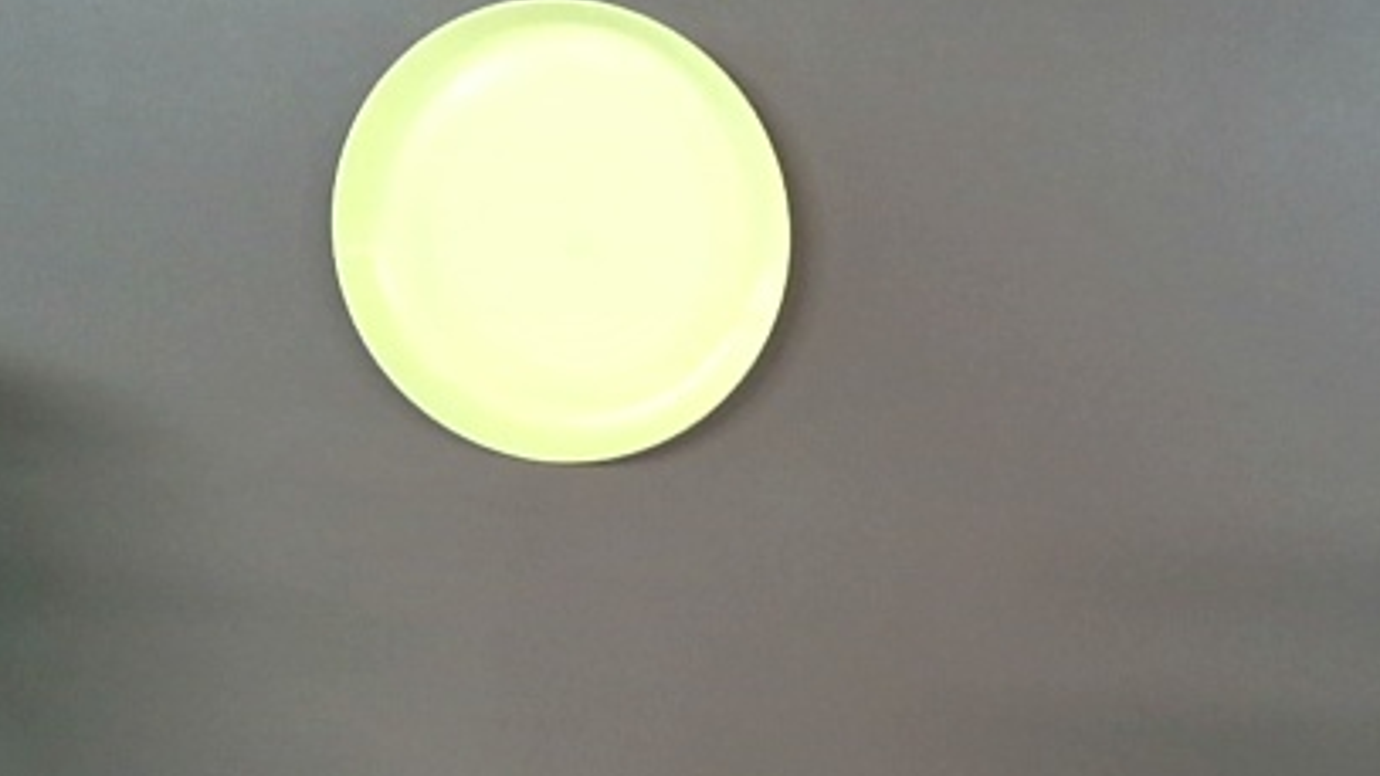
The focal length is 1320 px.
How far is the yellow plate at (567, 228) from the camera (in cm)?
53.5
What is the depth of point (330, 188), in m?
0.538
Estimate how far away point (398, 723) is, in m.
0.590
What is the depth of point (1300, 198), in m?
0.529
